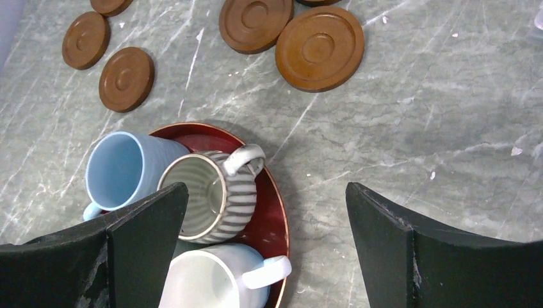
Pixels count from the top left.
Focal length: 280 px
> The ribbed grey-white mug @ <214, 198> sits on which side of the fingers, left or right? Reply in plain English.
Left, judging by the image.
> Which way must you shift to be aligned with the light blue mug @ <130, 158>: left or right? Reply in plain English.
It's left for the light blue mug @ <130, 158>.
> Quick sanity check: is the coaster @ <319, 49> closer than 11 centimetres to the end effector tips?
No
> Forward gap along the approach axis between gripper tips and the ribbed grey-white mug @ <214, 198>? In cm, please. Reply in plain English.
Roughly 9.4 centimetres ahead of the tips.
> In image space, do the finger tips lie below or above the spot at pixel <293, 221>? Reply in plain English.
The finger tips appear above the spot at pixel <293, 221> in the photo.
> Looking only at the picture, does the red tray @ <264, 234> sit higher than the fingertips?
No.
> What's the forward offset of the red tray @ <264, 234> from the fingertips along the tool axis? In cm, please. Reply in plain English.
I'd say 5.5 centimetres.
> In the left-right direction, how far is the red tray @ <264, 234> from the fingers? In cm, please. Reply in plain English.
Probably 0.8 centimetres to the left.
